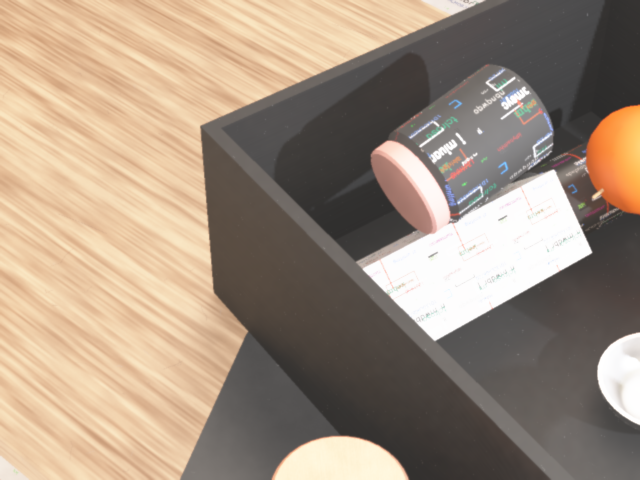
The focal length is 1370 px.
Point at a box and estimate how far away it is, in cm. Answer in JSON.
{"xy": [481, 255], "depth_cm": 98.6}
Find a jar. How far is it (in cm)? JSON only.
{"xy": [463, 148], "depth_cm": 93.4}
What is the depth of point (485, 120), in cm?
94.1
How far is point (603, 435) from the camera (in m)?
0.970
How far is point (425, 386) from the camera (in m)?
0.824
